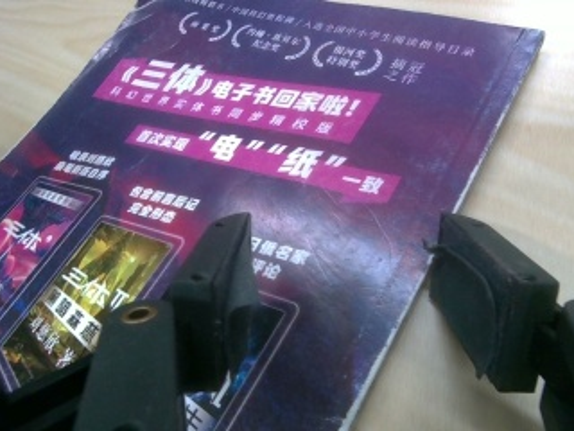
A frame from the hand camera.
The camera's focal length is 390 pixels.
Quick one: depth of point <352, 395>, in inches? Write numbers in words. Four inches
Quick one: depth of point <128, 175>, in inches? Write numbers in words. Six inches
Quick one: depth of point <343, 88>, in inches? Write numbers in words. Five inches
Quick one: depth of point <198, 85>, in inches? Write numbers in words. Seven inches
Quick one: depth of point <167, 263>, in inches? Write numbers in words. Five inches
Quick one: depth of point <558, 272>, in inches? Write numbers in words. Four inches
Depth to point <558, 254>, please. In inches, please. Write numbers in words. Four inches
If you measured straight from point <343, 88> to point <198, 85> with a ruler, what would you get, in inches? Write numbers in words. Three inches
